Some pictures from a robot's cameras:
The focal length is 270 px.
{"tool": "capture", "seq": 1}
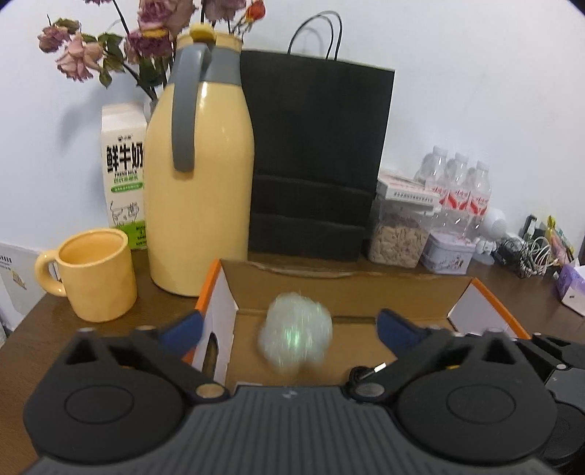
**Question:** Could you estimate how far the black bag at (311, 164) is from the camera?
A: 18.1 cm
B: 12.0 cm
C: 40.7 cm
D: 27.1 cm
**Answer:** C

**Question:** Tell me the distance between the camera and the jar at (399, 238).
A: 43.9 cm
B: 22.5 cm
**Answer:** A

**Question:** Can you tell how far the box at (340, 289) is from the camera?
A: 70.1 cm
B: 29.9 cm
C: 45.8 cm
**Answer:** B

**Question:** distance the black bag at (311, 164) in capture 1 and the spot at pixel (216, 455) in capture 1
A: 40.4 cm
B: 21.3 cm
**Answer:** A

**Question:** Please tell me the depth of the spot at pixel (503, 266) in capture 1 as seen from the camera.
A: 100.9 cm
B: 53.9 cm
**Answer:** B

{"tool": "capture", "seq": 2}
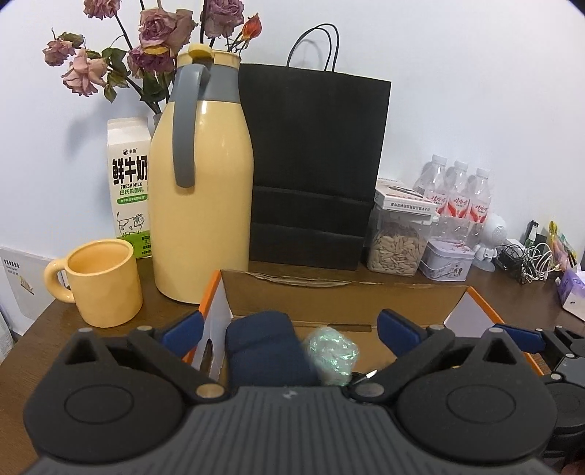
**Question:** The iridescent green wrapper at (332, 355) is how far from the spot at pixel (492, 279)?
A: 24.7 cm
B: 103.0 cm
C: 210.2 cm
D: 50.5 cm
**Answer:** D

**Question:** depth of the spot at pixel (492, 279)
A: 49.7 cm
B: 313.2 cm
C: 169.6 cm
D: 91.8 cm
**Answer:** A

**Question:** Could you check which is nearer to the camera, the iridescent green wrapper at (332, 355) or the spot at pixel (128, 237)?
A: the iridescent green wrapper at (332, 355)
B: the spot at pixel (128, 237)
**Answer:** A

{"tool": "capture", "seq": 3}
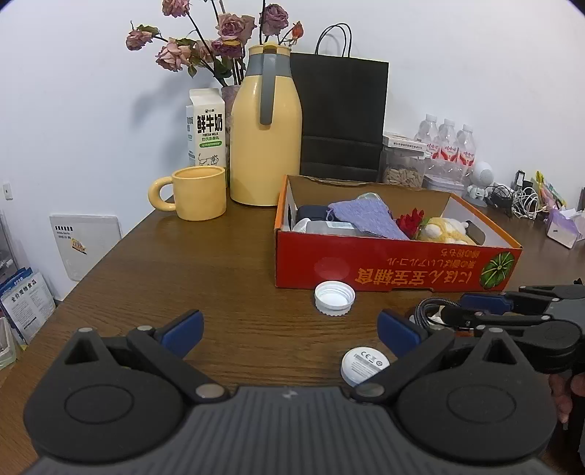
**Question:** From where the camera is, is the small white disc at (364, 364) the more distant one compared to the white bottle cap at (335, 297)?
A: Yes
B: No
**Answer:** B

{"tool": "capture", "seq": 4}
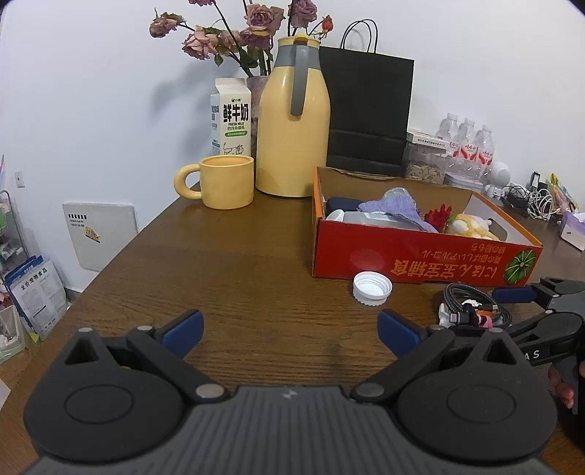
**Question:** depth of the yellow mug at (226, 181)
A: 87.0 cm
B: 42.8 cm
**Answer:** B

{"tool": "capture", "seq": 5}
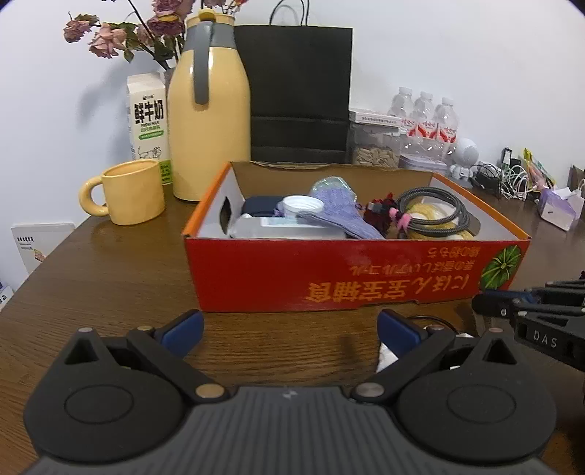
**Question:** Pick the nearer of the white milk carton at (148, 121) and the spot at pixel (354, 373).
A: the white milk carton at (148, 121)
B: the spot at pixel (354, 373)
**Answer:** B

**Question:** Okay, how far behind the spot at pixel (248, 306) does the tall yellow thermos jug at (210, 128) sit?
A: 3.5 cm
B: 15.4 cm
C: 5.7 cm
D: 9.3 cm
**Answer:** B

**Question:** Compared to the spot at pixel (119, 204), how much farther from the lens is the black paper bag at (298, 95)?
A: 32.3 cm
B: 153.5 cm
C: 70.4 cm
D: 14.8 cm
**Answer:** D

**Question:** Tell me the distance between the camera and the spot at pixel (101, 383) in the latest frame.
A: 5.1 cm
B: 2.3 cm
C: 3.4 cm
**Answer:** A

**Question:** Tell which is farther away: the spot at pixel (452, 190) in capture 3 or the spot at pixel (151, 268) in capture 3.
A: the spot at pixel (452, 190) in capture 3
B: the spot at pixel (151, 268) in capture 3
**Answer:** A

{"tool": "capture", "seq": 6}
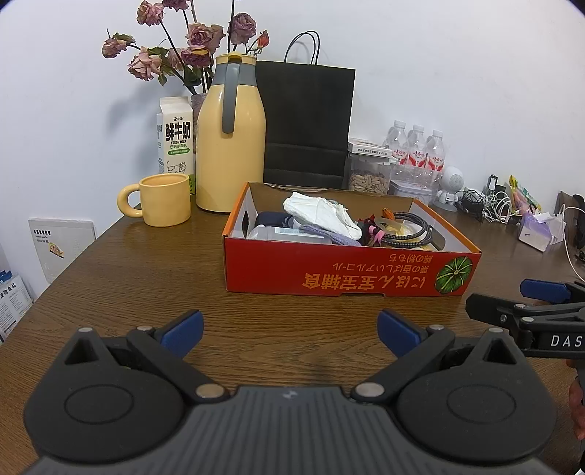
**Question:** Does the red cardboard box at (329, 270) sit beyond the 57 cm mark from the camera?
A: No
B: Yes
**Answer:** A

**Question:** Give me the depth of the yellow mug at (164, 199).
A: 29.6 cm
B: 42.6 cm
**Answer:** B

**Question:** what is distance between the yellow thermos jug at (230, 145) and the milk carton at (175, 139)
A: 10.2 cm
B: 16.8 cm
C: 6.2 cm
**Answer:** B

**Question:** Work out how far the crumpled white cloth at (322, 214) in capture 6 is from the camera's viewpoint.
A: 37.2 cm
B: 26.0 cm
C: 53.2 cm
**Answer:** A

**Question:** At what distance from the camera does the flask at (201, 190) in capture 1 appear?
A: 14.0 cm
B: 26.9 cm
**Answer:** B

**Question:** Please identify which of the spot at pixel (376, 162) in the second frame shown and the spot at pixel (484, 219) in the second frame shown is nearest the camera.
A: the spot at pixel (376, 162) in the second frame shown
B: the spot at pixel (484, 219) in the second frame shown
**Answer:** A

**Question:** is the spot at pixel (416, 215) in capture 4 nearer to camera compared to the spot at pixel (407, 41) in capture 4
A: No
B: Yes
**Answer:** B

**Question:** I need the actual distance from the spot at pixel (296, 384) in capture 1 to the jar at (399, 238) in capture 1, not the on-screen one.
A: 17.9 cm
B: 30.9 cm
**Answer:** B

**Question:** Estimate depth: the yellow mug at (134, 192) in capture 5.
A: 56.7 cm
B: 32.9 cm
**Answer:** B

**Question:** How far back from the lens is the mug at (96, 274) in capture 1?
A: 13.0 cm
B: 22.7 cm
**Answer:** B

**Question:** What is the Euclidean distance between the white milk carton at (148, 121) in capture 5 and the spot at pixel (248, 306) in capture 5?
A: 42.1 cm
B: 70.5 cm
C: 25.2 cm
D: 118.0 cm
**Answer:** A

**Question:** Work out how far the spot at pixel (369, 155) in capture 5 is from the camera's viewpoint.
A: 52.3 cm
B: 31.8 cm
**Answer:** A

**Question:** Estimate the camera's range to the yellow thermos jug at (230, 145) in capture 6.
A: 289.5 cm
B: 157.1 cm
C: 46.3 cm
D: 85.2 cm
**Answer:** C

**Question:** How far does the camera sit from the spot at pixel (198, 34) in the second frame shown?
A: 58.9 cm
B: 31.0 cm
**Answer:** B

